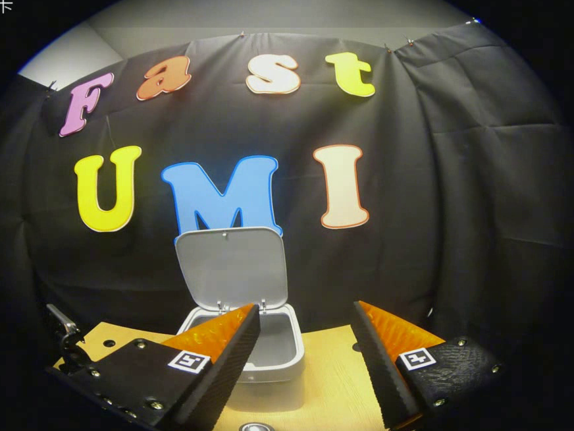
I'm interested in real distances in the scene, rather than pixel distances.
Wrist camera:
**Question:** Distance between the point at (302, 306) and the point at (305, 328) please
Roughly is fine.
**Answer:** 115 mm.

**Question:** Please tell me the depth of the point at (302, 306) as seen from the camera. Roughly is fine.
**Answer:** 665 mm.

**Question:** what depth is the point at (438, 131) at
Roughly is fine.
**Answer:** 609 mm.

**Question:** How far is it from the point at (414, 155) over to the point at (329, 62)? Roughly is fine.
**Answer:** 539 mm.

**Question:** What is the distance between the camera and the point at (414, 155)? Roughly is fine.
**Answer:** 656 mm.

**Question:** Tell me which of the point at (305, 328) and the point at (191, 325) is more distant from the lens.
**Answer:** The point at (305, 328).

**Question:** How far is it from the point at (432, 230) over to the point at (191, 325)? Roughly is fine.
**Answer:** 822 mm.

